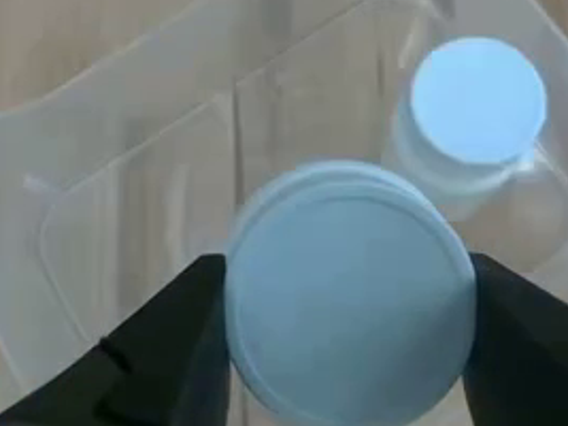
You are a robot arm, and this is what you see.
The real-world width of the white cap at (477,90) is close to 1.4 in.
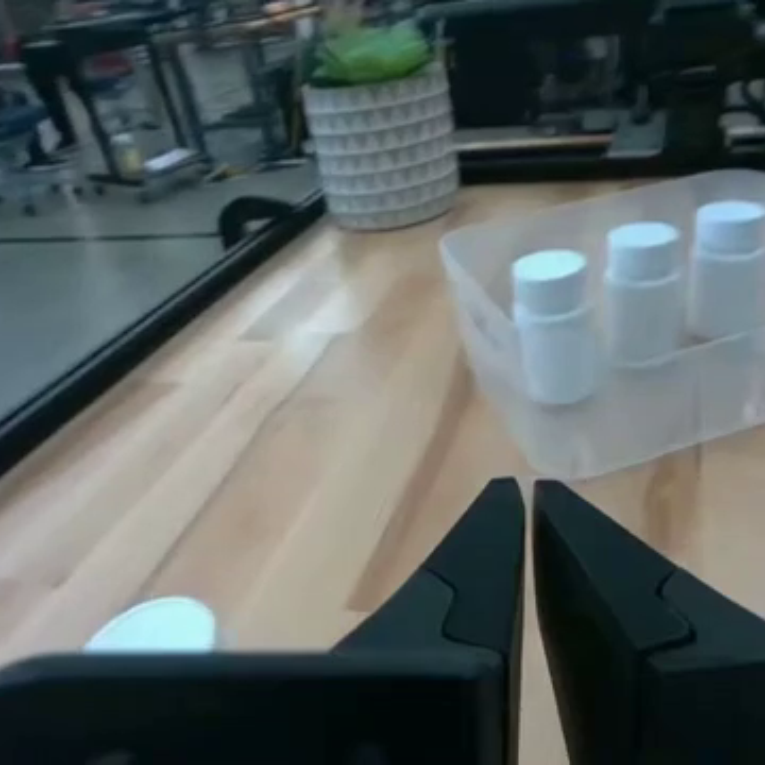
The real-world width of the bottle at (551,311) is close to 1.3 in.
